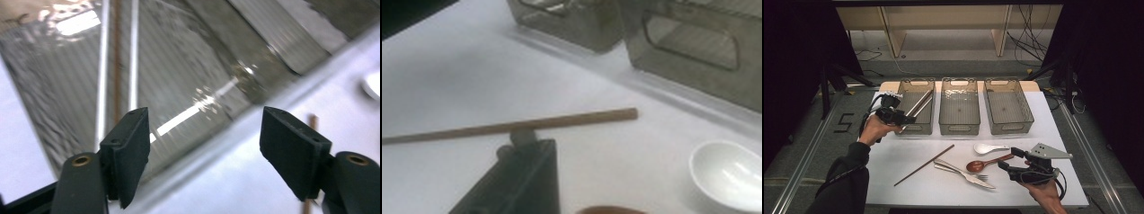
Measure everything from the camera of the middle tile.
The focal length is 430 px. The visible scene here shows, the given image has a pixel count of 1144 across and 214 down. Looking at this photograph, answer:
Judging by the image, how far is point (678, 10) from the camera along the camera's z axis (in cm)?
28.7

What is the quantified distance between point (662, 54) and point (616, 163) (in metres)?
0.098

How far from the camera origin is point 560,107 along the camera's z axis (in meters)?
0.363

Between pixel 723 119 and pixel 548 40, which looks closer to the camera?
pixel 723 119

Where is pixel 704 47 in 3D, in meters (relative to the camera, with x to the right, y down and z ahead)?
(0.092, -0.041, 0.290)

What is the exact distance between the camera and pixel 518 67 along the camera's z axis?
432 mm

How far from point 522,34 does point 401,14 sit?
0.341 metres

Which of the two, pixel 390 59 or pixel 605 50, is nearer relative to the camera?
pixel 605 50

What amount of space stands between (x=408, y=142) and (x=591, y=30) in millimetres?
183

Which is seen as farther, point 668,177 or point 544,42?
point 544,42

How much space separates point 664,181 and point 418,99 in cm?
27.0

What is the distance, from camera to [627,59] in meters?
0.387

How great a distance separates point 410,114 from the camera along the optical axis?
42.1 centimetres

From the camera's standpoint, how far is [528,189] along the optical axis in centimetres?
8.0

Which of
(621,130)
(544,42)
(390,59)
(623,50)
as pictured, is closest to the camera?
(621,130)

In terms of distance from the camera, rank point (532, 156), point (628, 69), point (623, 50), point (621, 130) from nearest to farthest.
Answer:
point (532, 156) < point (621, 130) < point (628, 69) < point (623, 50)

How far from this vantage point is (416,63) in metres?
0.499

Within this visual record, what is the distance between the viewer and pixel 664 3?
0.960 ft

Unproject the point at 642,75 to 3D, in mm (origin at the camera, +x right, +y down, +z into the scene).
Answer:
(61, -27, 362)

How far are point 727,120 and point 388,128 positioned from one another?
29.6 cm

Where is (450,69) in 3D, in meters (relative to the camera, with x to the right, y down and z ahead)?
(-0.120, -0.037, 0.468)

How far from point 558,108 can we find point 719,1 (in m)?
0.202

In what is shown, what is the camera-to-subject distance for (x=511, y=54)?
0.459 meters
